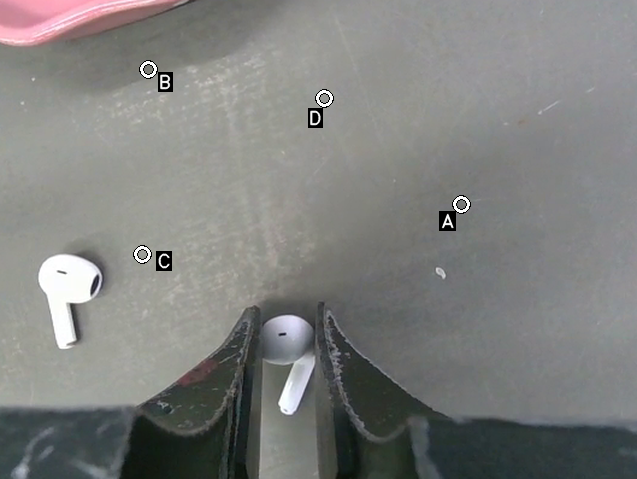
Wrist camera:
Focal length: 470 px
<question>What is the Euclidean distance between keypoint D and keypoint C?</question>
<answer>7.9 centimeters.</answer>
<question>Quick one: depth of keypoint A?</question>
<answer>14.8 centimeters.</answer>
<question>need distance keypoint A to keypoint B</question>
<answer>11.1 centimeters.</answer>
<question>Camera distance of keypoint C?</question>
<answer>15.7 centimeters.</answer>
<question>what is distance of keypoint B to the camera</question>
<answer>15.6 centimeters.</answer>
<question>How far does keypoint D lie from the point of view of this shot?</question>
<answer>15.1 centimeters.</answer>
